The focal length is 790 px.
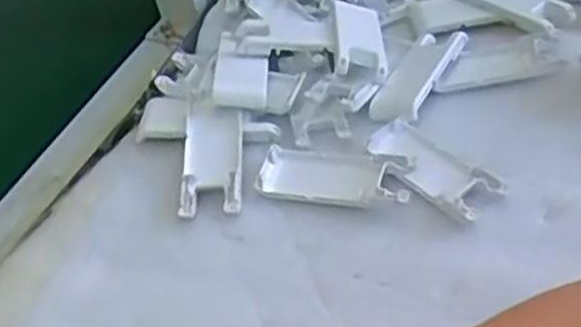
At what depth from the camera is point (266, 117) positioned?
574 millimetres

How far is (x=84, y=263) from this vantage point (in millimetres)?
509

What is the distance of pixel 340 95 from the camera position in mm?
577

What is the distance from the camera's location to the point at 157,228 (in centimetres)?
51.7

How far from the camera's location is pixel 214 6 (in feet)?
2.272

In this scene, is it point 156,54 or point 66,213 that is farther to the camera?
point 156,54

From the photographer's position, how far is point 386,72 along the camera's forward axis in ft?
1.872

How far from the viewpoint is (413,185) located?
500 millimetres

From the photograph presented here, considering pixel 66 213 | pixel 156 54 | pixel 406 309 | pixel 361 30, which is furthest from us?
pixel 156 54

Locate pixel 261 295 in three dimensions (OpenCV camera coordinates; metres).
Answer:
(-0.017, 0.078, 0.473)

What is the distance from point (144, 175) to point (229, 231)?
3.19 inches

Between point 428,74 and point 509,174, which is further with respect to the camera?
point 428,74

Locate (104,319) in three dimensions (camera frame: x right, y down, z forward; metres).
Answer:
(-0.109, 0.092, 0.481)

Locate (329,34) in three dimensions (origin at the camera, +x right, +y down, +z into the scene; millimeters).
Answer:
(30, -97, 597)

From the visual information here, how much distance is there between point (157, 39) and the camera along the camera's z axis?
0.698 m

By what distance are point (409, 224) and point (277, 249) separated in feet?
0.276

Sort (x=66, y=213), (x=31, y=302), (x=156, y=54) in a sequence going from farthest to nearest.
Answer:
(x=156, y=54) → (x=66, y=213) → (x=31, y=302)

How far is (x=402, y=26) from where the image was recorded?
0.630 m

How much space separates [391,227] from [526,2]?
25.0 cm

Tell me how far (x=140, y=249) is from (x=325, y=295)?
126 mm

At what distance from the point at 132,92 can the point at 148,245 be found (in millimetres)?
172

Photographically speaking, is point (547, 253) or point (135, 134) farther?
point (135, 134)

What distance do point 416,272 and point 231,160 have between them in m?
0.153
